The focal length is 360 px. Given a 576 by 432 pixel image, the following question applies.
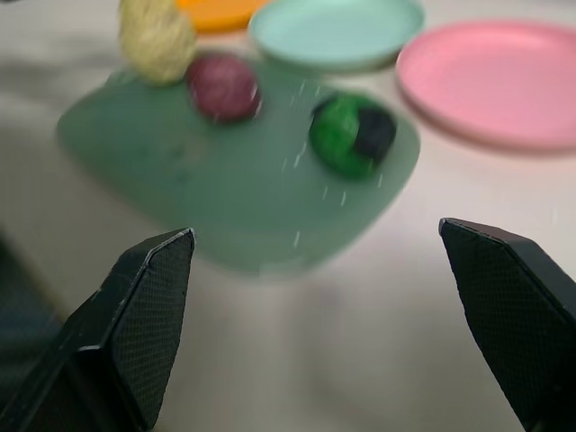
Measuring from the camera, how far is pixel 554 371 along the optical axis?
60mm

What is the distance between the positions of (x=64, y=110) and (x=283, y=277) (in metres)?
0.296

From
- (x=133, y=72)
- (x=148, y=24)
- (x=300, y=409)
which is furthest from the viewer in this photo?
(x=133, y=72)

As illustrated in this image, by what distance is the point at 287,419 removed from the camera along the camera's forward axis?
0.163 meters

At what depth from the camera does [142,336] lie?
0.216 feet

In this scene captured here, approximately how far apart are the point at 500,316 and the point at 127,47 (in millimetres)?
368

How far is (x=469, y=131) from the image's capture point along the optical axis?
27.0 cm

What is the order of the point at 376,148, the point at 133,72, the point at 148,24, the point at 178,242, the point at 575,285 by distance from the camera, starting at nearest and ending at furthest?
the point at 575,285
the point at 178,242
the point at 376,148
the point at 148,24
the point at 133,72

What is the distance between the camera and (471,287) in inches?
3.35

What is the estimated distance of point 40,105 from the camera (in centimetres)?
36.2

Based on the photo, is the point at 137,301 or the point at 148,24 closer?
the point at 137,301

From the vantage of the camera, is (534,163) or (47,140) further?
(47,140)

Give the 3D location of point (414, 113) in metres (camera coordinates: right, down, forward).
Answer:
(0.111, -0.086, 0.298)

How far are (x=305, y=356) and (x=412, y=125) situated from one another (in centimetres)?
20.4

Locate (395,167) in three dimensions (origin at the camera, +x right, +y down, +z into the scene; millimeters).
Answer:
(82, -35, 259)

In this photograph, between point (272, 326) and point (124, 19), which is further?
point (124, 19)

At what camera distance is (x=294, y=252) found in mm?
222

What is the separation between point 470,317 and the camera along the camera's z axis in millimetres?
86

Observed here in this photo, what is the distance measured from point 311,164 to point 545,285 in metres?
0.212

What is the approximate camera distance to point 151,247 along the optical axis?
3.06 inches

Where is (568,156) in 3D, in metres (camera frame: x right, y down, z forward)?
(0.208, -0.043, 0.256)

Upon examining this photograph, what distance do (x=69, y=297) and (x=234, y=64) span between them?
20.3cm

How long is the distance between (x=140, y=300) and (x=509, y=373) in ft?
0.243
